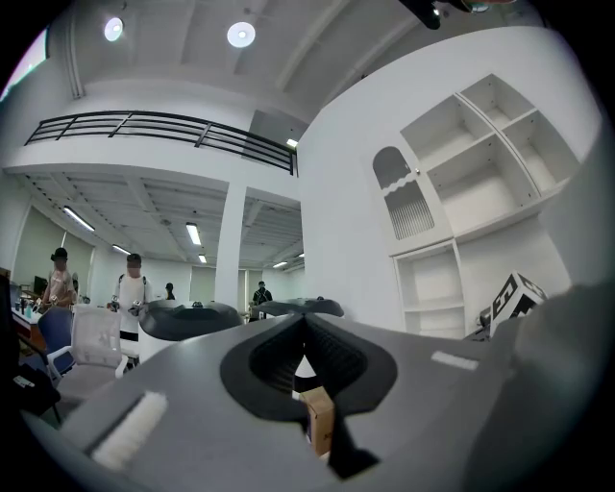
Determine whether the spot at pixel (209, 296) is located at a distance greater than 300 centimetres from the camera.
yes
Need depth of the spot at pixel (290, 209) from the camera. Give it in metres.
2.218 metres
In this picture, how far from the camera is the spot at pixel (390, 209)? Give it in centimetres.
64.9 centimetres
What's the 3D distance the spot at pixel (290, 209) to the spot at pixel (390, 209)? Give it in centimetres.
173.9 centimetres
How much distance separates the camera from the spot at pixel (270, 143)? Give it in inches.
90.4 inches
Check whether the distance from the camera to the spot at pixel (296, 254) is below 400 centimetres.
no
